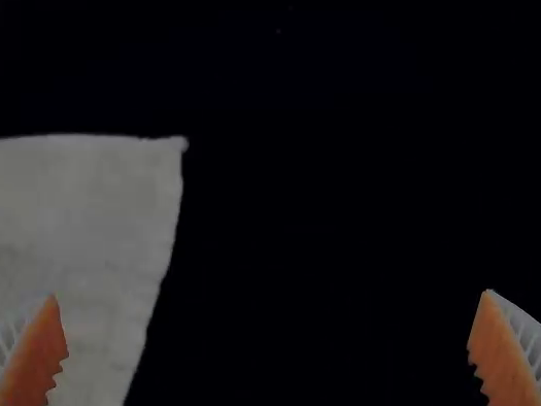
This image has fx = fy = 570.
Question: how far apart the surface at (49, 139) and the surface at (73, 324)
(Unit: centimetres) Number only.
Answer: 12.8

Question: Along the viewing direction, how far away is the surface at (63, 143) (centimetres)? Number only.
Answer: 33.3

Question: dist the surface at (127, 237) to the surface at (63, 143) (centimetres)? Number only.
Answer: 8.7

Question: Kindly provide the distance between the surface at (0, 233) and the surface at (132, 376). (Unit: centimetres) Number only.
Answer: 12.5

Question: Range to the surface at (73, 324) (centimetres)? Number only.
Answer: 26.9

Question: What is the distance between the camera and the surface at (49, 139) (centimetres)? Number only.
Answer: 33.6

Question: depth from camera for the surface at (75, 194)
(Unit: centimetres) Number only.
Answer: 31.2

